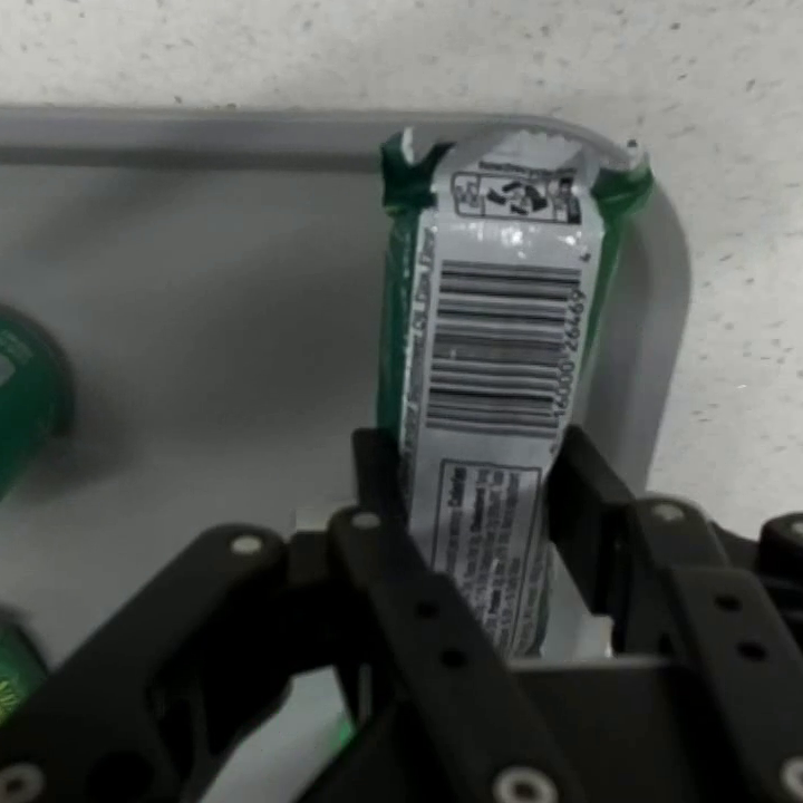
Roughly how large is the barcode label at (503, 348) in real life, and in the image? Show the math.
Physical size ≈ 2.6 cm
Endpoints: (432, 344), (577, 354)
Size in the image = √((577 - 432)² + (354 - 344)²) = 145 px
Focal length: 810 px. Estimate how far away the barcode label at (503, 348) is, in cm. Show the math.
Depth = focal length · physical size / size in the image = 810 · 2.6 / 145 = 14.5 cm
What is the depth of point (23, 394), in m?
0.26
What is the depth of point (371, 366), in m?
0.28
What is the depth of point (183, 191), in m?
0.25
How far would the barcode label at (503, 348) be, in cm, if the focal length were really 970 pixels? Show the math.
Depth = focal length · physical size / size in the image = 970 · 2.6 / 145 = 17.4 cm
